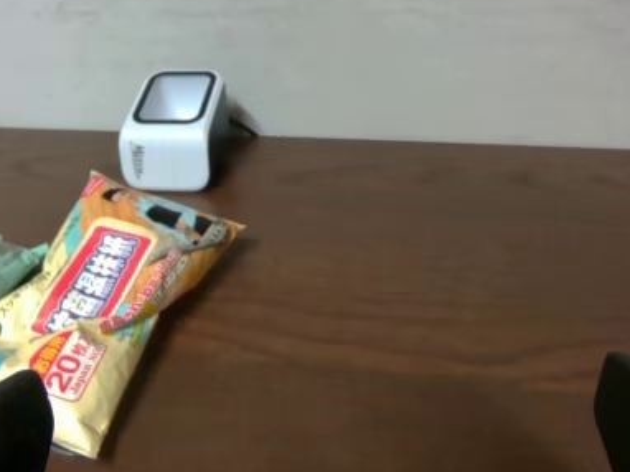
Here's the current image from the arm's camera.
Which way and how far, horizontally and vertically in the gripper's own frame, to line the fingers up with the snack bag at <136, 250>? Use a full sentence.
To center the snack bag at <136, 250> on the tool axis, the gripper moves 114 millimeters to the left and 90 millimeters down.
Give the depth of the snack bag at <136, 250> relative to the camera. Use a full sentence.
Judging by eye, the snack bag at <136, 250> is 342 millimeters from the camera.
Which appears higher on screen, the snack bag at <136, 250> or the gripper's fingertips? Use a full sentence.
In the photo, the snack bag at <136, 250> appears higher than the gripper's fingertips.
